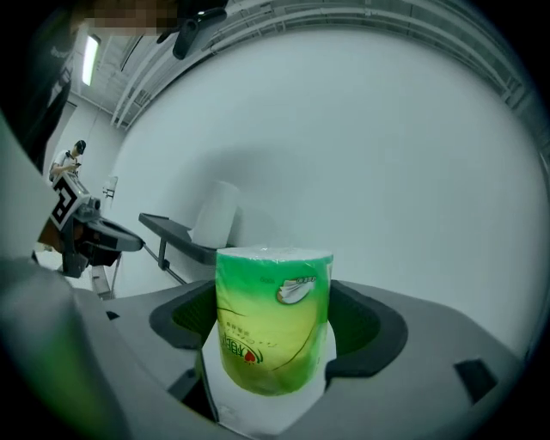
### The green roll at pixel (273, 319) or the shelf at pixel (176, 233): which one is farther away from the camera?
The shelf.

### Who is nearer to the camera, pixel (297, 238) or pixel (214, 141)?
Pixel (297, 238).

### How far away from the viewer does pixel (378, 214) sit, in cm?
About 17.1 cm.

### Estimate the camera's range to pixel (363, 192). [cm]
About 18.3 cm.

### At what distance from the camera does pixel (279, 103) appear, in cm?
About 26.9 cm.

